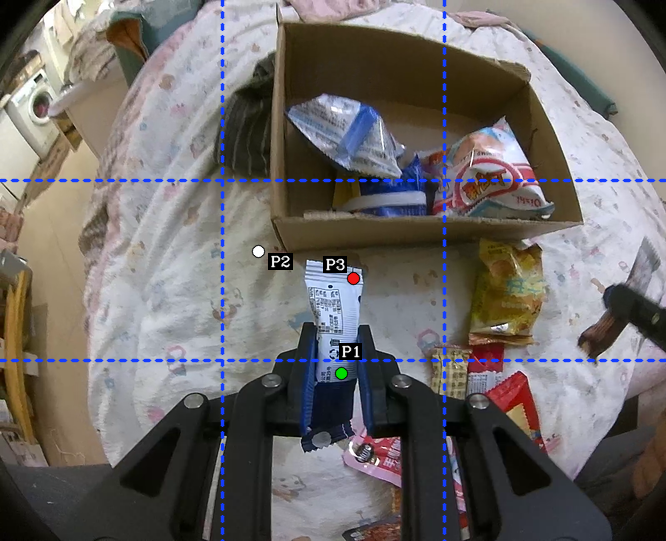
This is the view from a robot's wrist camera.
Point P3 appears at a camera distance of 123 millimetres.
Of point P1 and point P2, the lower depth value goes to point P1.
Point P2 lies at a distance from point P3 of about 109 millimetres.
